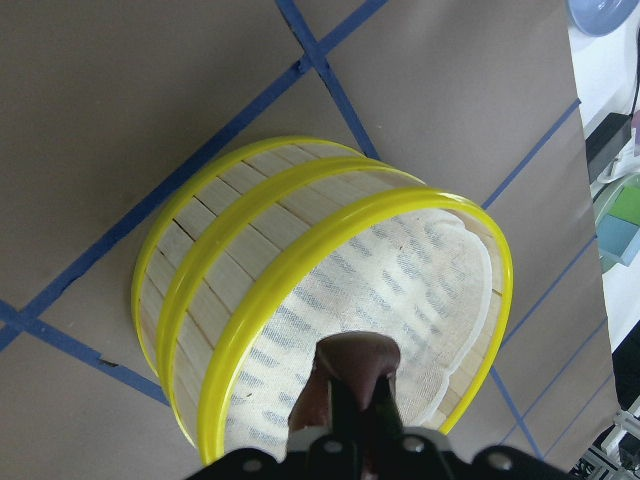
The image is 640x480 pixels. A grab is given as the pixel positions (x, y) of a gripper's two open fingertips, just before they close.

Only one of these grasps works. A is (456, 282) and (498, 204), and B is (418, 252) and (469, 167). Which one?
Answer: B

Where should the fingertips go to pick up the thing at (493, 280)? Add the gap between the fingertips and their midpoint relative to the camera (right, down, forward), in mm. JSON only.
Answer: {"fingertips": [[416, 232], [447, 169]], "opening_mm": 41, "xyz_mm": [63, -22, 274]}

